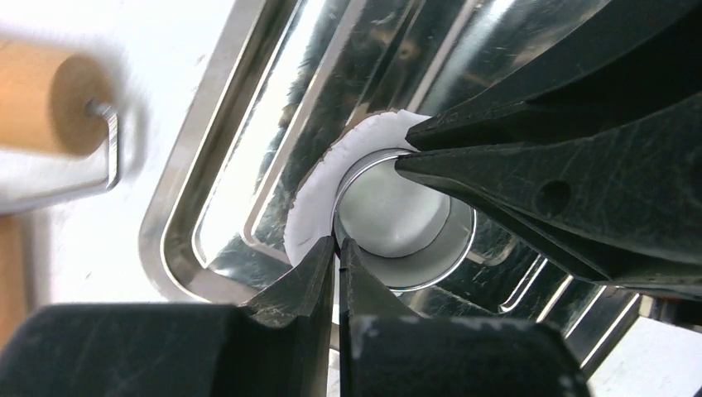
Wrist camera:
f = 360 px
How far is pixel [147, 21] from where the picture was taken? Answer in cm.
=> 14.3
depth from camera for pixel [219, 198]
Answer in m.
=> 0.168
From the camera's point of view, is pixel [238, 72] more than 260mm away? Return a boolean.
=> false
